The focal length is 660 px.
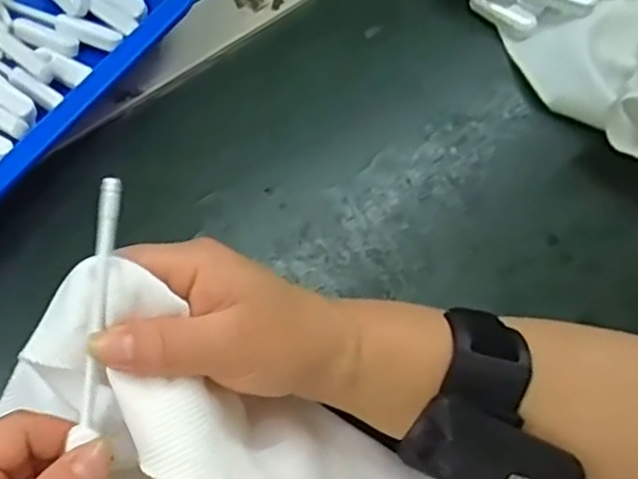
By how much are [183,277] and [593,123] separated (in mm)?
295

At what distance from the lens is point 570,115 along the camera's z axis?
461 millimetres

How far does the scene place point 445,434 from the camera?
10.48 inches

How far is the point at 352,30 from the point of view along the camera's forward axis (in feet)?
1.546

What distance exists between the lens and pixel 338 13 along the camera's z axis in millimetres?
474

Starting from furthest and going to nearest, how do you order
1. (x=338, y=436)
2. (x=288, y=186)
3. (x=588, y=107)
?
(x=588, y=107) > (x=288, y=186) > (x=338, y=436)

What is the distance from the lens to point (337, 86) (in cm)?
44.6

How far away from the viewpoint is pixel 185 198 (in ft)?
1.297

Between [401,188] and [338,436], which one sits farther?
[401,188]

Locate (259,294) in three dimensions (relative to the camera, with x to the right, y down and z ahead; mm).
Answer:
(-25, 23, 268)

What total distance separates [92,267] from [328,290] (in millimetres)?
168

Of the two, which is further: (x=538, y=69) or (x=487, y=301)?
(x=538, y=69)

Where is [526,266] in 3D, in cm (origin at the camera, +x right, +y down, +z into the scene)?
(11.5, 2.0, 42.6)

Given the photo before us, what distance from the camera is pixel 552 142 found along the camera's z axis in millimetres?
458

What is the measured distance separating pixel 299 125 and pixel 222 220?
0.081 m

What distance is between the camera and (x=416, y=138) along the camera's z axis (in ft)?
1.451

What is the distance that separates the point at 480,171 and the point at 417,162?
37mm

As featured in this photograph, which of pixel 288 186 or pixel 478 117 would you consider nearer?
pixel 288 186

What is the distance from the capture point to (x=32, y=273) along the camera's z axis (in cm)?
36.3

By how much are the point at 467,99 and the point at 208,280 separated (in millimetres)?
265

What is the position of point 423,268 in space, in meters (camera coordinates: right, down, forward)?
(0.056, 0.019, 0.408)

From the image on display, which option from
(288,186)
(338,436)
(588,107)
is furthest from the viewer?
(588,107)

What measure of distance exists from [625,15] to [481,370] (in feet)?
1.007
